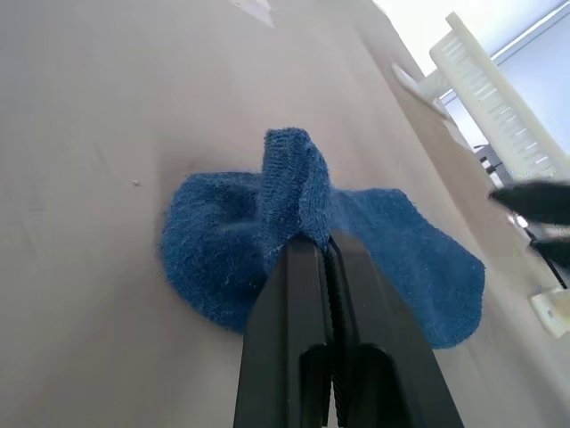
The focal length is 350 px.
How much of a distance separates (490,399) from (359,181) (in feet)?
0.497

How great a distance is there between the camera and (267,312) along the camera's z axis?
0.066 m

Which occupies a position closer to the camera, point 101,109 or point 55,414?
point 55,414

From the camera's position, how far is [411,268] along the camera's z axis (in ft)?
0.600

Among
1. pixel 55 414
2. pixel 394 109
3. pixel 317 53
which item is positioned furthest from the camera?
pixel 394 109

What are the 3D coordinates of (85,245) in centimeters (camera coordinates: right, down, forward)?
(-5.5, 0.8, 9.5)

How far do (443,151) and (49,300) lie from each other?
0.488 meters

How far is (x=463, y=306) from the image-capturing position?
18.4 cm

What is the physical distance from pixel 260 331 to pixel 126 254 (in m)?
0.058

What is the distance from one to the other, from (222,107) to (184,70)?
2.5cm

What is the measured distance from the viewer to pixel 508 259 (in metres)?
0.403

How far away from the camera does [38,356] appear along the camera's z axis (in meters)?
0.076

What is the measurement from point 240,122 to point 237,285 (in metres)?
0.097

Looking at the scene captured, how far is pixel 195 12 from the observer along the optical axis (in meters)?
0.212

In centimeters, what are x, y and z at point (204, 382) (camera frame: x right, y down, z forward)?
(-2.3, 4.6, 9.7)

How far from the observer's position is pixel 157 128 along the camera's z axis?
137 mm

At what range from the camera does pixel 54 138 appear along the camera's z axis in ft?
0.348

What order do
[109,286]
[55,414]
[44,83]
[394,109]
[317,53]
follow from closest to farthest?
[55,414]
[109,286]
[44,83]
[317,53]
[394,109]

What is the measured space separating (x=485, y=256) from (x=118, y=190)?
352 mm

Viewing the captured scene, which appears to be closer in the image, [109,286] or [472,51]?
[109,286]

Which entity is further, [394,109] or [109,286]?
[394,109]

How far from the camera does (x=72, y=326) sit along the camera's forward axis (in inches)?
3.26

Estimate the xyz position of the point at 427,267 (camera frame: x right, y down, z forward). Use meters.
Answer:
(0.076, 0.029, 0.190)
